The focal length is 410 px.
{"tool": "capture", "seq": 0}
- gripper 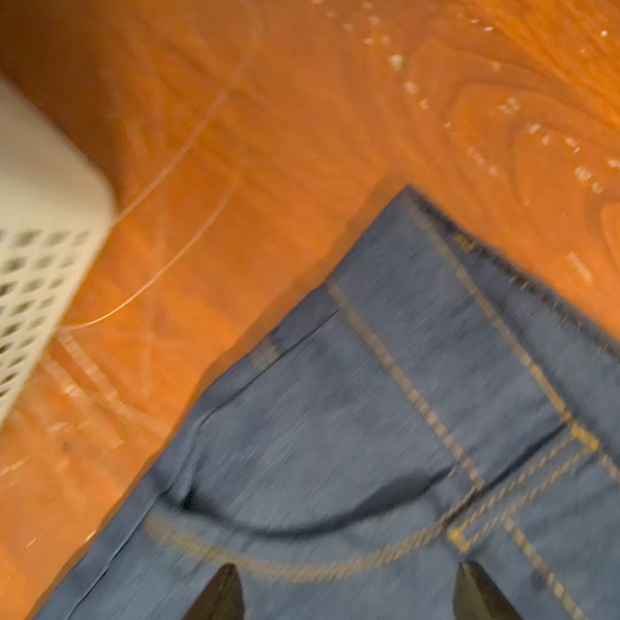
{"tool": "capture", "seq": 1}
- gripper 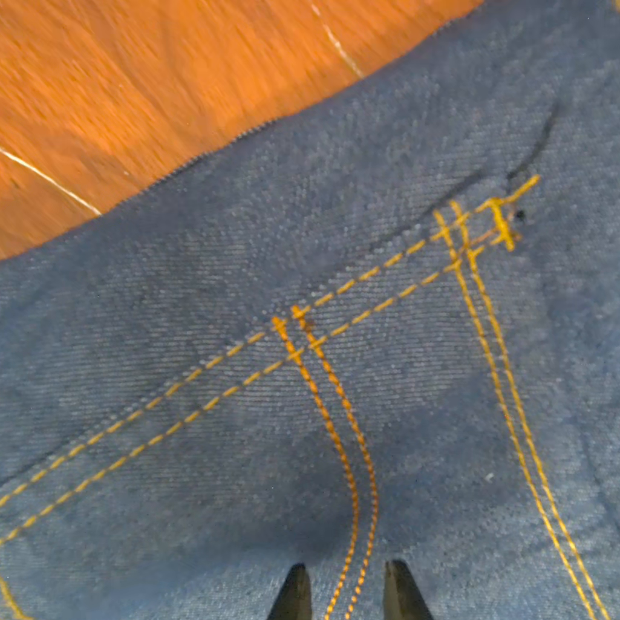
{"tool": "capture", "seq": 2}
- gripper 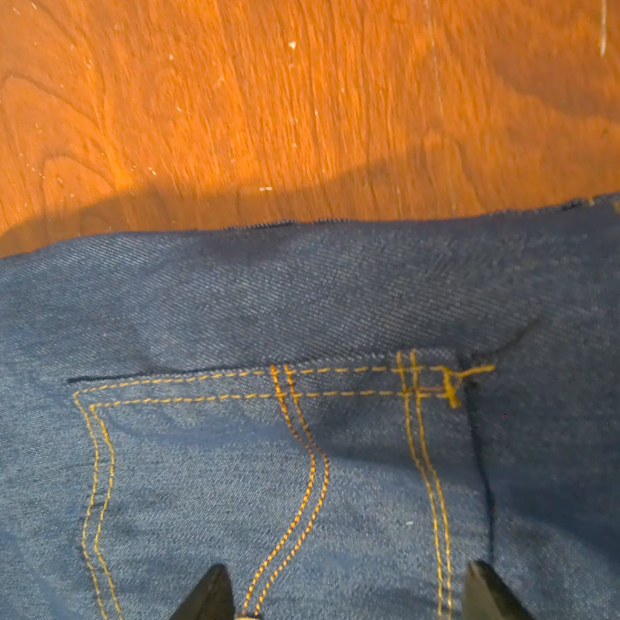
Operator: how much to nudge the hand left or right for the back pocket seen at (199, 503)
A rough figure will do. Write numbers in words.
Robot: Five centimetres to the left
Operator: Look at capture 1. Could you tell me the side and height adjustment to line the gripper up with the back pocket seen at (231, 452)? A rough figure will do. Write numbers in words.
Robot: Three centimetres to the left, then two centimetres up
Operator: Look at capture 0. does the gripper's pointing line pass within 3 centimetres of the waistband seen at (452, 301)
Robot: No
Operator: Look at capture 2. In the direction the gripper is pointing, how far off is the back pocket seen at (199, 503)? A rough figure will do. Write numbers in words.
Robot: Four centimetres
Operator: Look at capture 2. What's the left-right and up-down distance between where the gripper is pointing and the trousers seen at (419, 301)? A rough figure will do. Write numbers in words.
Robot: Two centimetres to the right, then six centimetres up
